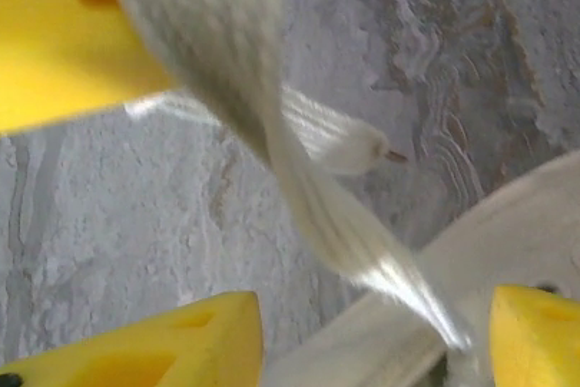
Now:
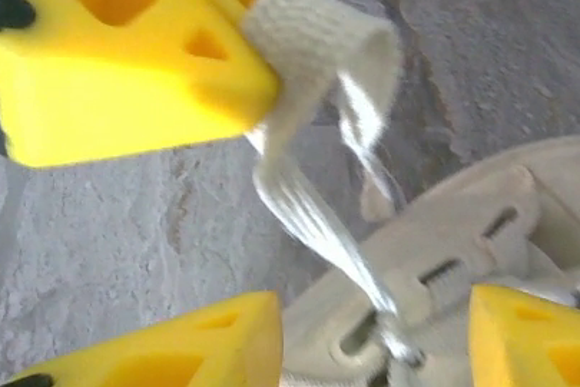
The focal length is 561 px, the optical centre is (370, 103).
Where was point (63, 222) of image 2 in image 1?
[101, 186]
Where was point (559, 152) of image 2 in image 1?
out of view
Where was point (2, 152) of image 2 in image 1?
moved
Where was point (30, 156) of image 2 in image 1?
moved
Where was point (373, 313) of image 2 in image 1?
[443, 356]
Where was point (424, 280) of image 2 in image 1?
hidden
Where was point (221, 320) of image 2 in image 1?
on the gripper
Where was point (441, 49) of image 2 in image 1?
[529, 3]
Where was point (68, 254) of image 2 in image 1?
[105, 221]
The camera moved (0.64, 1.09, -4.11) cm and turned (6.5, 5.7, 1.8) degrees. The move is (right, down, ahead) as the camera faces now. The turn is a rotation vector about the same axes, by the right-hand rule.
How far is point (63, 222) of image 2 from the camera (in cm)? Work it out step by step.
Match in image 1: (101, 186)
Lens distortion: small
Corrected for the turn = (101, 186) rotated by (-6.5, -5.7, -1.8) degrees = (25, 269)
Parallax in y = 269 - 222 = 47 px
Pixels from centre = 269 - 103 = 166 px
Depth = (focal length * move down - pixels from centre * move ahead) / parallax = (561 * 1.09 - 166 * (-4.11)) / 47 = (611.49 - (-682.26)) / 47 = 1293.75 / 47 = 27.5 cm
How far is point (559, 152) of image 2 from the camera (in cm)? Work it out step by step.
Match in image 1: out of view, so can't triangulate
Depth by eye ~ 21.0 cm
